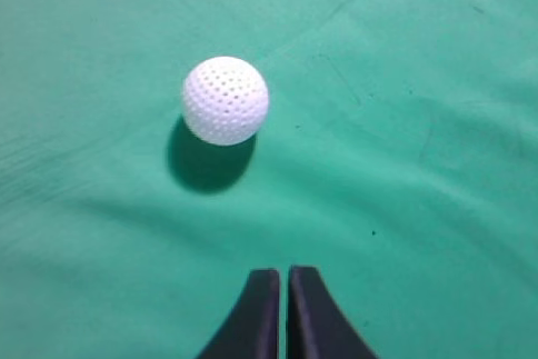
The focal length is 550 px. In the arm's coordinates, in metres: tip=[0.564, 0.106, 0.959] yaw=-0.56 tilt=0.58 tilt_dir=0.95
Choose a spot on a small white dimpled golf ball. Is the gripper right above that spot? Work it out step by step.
Small white dimpled golf ball: at (226, 95)
Spot straight below the gripper: (269, 296)
Error right in the picture ≈ -0.021 m
Error up in the picture ≈ 0.085 m
Picture right, in the arm's axes = (cos(yaw), sin(yaw)) = (cos(-0.56), sin(-0.56)) = (0.847, -0.531)
Picture up, in the arm's axes = (-sin(yaw), cos(yaw)) = (0.531, 0.847)
Move = error right × picture right + error up × picture up = -0.021 × (0.847, -0.531) + 0.085 × (0.531, 0.847) = (0.027, 0.083) m
New position = tip + move = (0.564, 0.106) + (0.027, 0.083) = (0.591, 0.189) m
Length of the move = √(0.027² + 0.083²) = 0.087 m
Lined up (within 0.02 m)? 0.087 ≥ 0.02, so no
